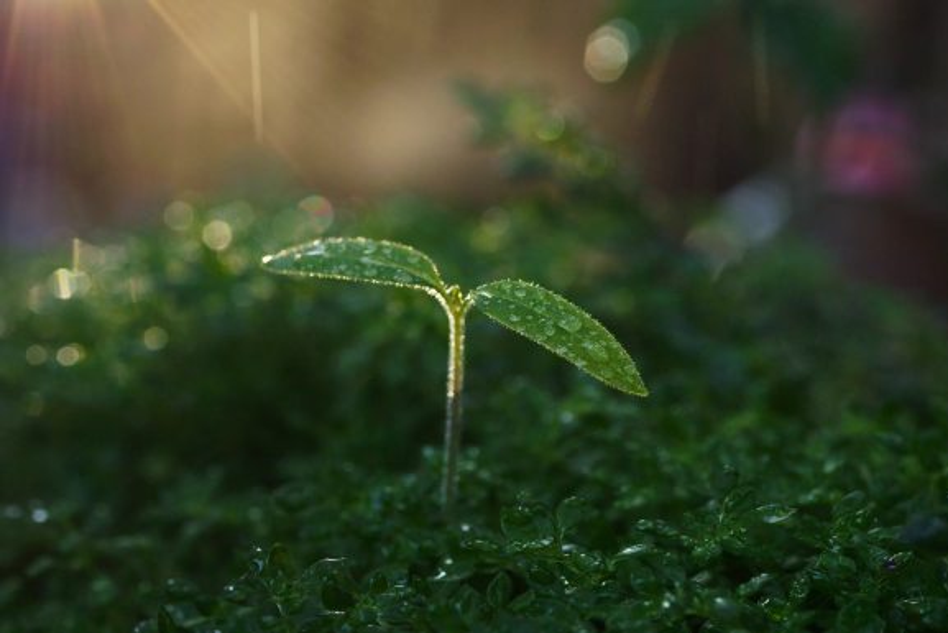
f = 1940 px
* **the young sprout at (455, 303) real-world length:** 4cm
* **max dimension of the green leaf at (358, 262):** 2cm
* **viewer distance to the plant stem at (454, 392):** 22cm
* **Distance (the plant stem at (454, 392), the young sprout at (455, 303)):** 1cm
